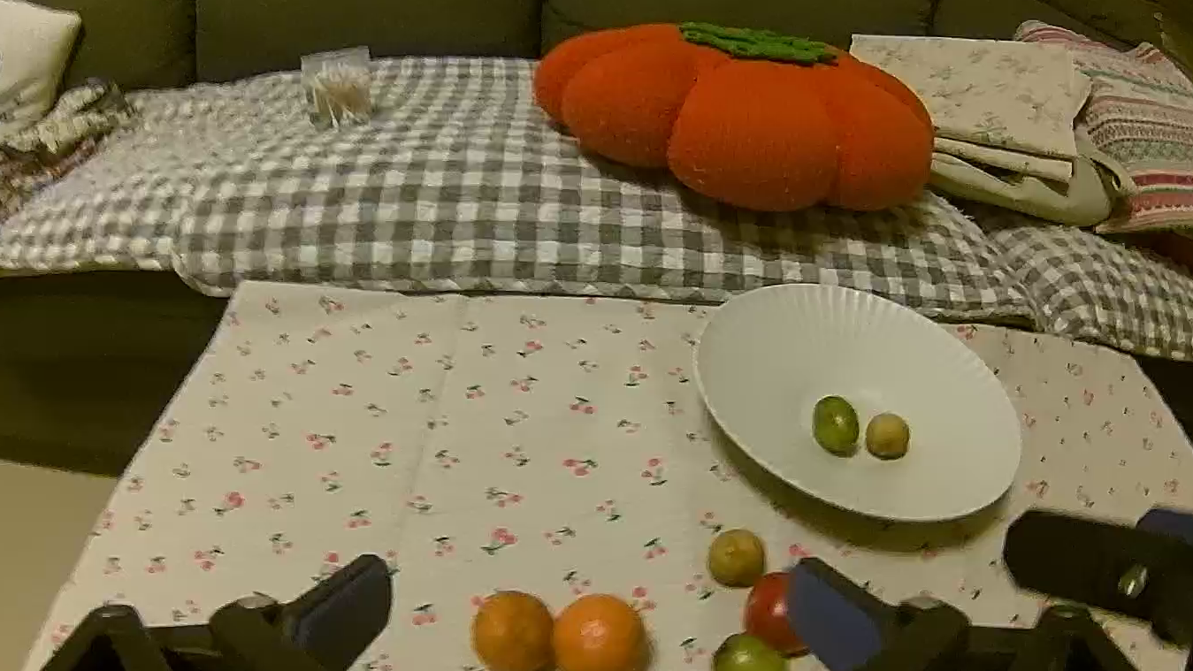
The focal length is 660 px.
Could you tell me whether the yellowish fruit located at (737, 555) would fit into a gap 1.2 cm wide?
no

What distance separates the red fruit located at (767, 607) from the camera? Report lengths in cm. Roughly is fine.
28

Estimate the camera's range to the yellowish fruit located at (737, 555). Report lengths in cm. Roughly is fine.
30

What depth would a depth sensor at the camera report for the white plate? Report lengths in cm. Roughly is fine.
42

